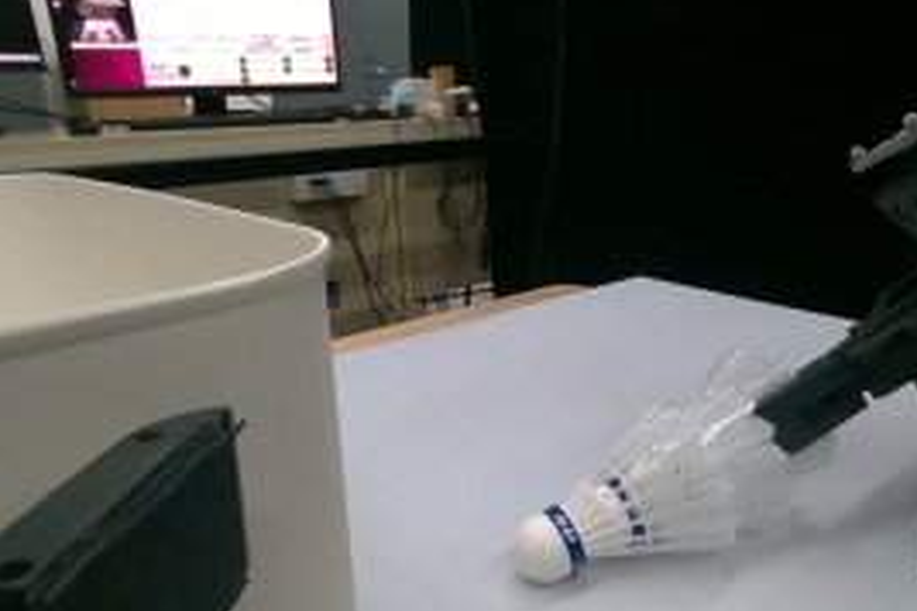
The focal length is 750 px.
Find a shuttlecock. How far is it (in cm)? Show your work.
Pixel: (685, 489)
Edges: (628, 433), (710, 547)
Size in the image = √((710 − 628)² + (547 − 433)²) = 140 px
True size ≈ 5.4 cm
Depth = focal length × true size / size in the image = 750 × 5.4 / 140 = 28.9 cm
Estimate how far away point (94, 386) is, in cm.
9.7
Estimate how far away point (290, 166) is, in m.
1.237
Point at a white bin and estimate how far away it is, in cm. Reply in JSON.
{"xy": [176, 307], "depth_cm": 10.2}
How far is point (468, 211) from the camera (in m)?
1.804
